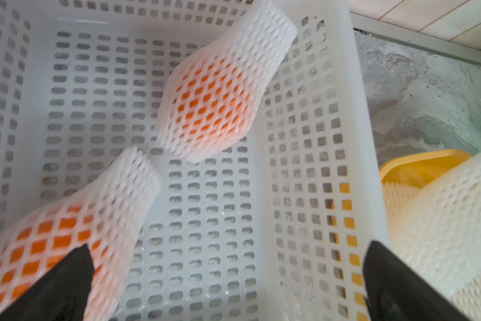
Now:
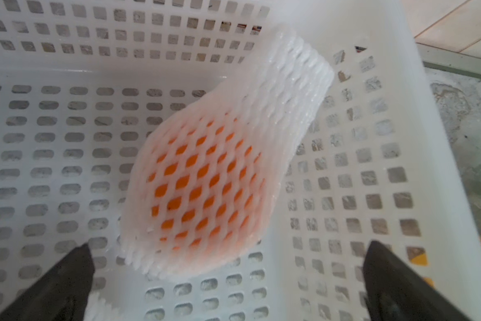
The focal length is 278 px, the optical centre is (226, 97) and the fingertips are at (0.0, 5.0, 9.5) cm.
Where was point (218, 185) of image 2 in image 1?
[220, 94]
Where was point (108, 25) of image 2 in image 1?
out of view
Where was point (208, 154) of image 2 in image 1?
[215, 75]
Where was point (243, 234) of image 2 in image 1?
[234, 125]
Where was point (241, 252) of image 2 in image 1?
[232, 138]
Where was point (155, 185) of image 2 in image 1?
[182, 93]
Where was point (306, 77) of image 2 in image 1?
[277, 29]
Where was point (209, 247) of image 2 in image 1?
[213, 130]
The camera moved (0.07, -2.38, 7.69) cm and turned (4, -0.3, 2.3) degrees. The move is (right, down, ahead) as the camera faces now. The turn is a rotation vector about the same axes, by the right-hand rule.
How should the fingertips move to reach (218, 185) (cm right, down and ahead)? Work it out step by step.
In image 1: (220, 94)
Lens distortion: small, but non-square pixels can throw off triangulation
Depth by eye ≈ 12.3 cm
Right of the camera ≈ -0.4 cm
Down from the camera ≈ 3.6 cm
Offset = (right, down, depth) − fingertips = (-0.4, 3.6, 12.3) − (0.0, 5.0, 9.5) = (-0.4, -1.4, 2.8) cm
Would the fingertips close on that exact spot? no
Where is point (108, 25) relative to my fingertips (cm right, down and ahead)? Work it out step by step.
In image 1: out of view, so can't triangulate
Depth by eye ≈ 15.9 cm
Right of the camera ≈ -6.8 cm
Down from the camera ≈ -3.8 cm
Offset = (right, down, depth) − fingertips = (-6.8, -3.8, 15.9) − (0.0, 5.0, 9.5) = (-6.8, -8.8, 6.4) cm
Would the fingertips close on that exact spot? no
